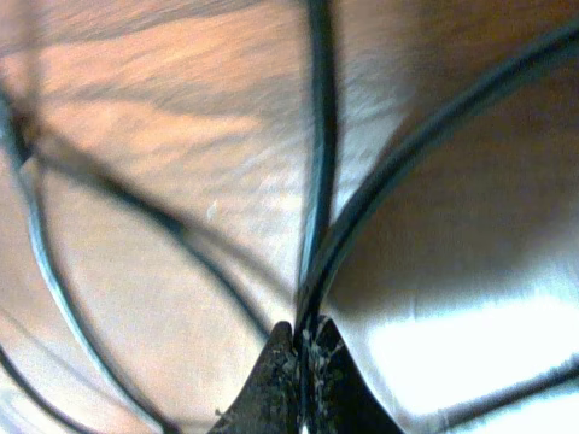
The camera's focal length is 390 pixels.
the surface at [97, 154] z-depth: 11.8 cm.
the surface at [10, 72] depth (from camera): 12.0 cm.
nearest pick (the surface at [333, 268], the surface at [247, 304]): The surface at [333, 268].
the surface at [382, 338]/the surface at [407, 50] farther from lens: The surface at [382, 338].
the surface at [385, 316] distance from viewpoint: 9.3 cm.
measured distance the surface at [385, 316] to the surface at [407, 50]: 5.9 cm.
